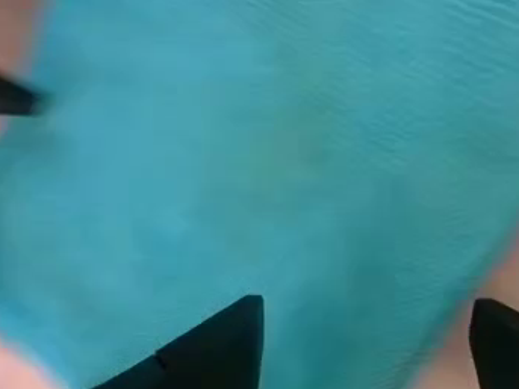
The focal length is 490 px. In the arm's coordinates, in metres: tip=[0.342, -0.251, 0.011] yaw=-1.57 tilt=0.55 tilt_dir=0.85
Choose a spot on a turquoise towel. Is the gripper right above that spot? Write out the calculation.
Turquoise towel: pixel (297, 141)
Where the gripper would land: (389, 314)
Offset right in the picture ≈ -0.022 m
Offset up in the picture ≈ 0.044 m
Picture right, in the arm's axes = (cos(yaw), sin(yaw)) = (cos(-1.57), sin(-1.57)) = (0.001, -1.000)
Picture up, in the arm's axes = (-sin(yaw), cos(yaw)) = (1.000, 0.001)
Move = offset right × picture right + offset up × picture up = -0.022 × (0.001, -1.000) + 0.044 × (1.000, 0.001) = (0.044, 0.022) m
New position = tip + move = (0.342, -0.251) + (0.044, 0.022) = (0.386, -0.229) m
Length of the move = √(0.044² + 0.022²) = 0.049 m
Lined up (within 0.02 m)? 0.049 ≥ 0.02, so no
